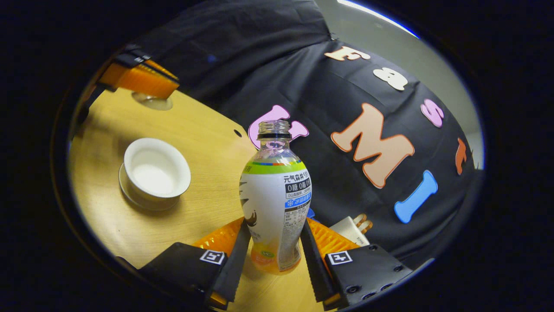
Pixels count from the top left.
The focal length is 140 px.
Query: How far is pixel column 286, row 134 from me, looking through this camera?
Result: 4.1 in
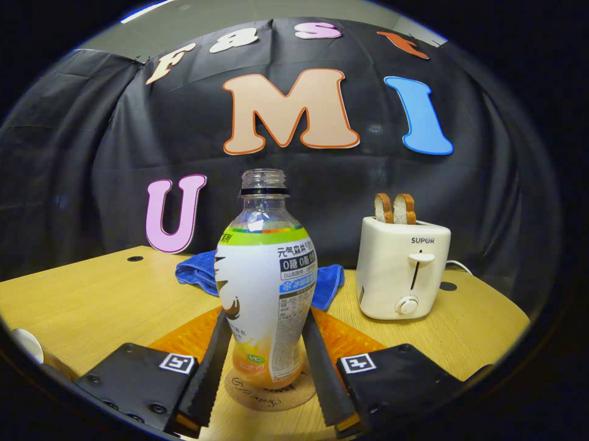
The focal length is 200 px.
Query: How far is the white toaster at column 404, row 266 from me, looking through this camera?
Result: 8.5 in
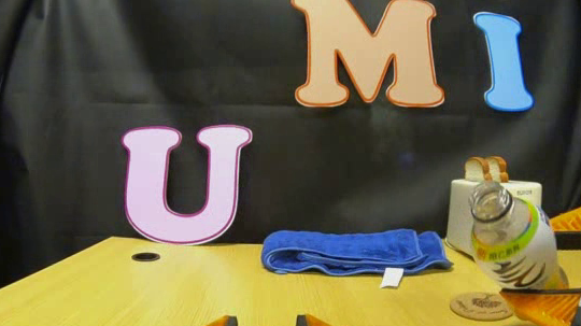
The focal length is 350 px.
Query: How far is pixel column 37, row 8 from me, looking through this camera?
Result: 23.5 in
